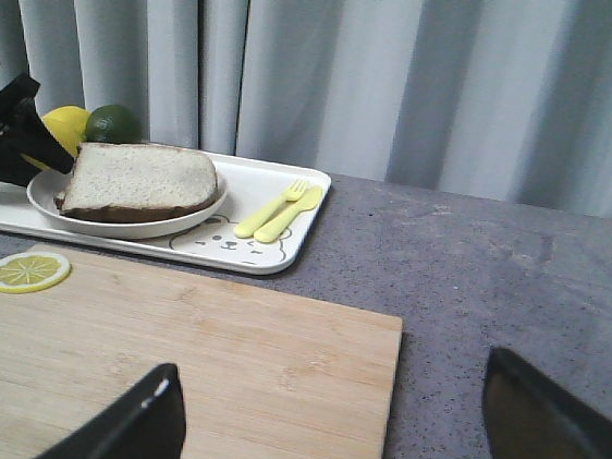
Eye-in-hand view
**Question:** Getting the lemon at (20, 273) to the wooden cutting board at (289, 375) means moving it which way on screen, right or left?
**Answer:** right

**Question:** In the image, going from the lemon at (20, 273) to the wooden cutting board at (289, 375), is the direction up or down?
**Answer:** down

